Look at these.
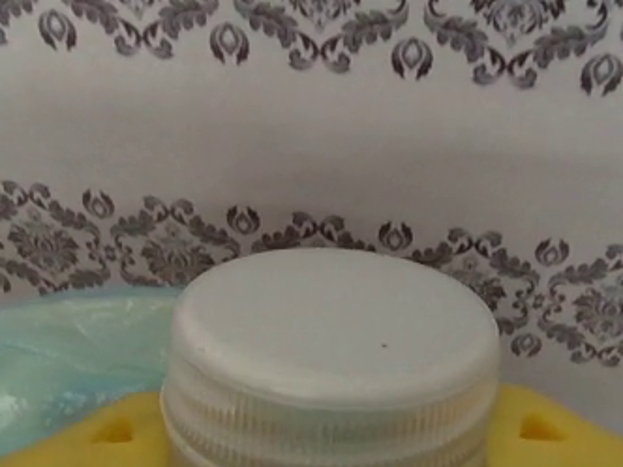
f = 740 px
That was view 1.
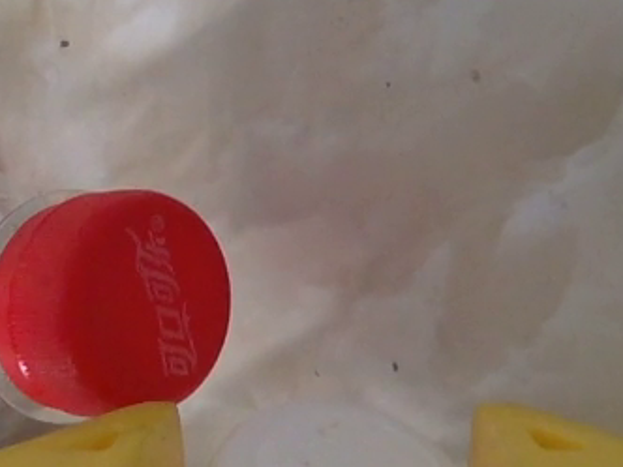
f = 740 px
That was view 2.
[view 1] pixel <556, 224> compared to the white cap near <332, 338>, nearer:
the white cap near <332, 338>
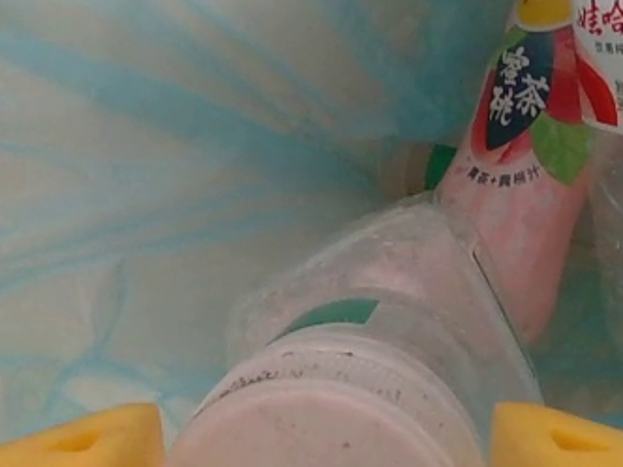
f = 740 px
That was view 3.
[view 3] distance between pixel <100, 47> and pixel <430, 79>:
17.9 cm
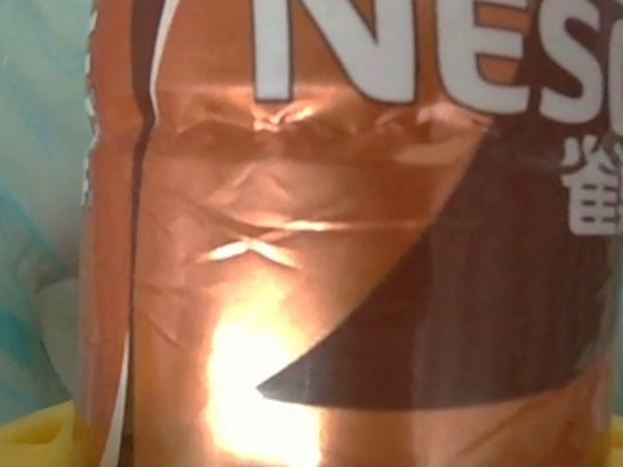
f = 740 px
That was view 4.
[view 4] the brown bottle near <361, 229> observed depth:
5.5 cm
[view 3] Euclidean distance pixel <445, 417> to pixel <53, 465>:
4.2 cm
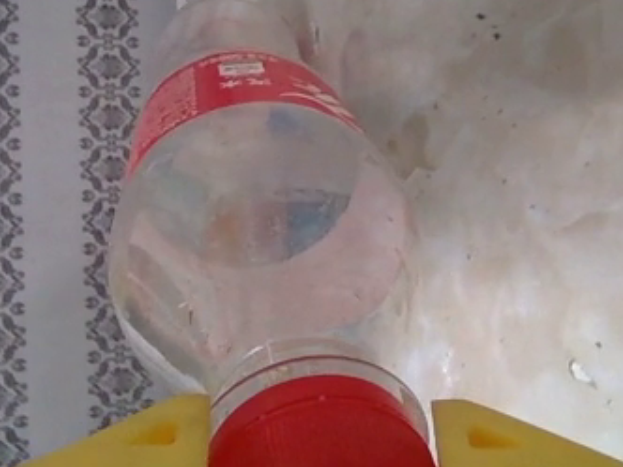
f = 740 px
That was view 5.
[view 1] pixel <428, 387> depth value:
7.0 cm
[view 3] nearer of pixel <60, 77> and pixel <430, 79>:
pixel <60, 77>
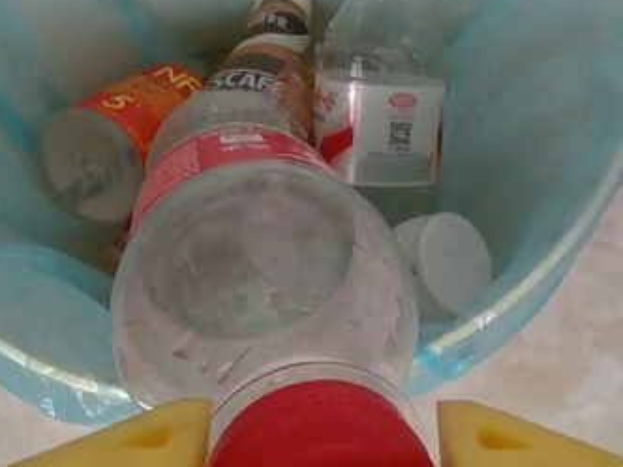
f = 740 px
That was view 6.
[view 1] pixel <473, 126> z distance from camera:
24.5 cm
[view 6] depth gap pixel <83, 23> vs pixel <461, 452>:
27.3 cm
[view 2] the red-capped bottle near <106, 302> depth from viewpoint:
9.1 cm
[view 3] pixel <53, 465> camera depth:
7.6 cm
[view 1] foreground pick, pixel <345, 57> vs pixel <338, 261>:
pixel <338, 261>
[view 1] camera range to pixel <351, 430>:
6.8 cm
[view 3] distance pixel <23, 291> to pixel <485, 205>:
18.0 cm
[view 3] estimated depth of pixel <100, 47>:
21.1 cm
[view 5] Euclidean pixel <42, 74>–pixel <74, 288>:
24.3 cm
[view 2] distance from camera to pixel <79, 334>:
9.0 cm
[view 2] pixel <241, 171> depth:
12.8 cm
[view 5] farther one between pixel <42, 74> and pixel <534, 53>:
pixel <42, 74>
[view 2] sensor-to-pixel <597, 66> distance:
9.0 cm
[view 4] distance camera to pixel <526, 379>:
5.7 cm
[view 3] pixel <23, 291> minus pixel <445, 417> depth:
8.6 cm
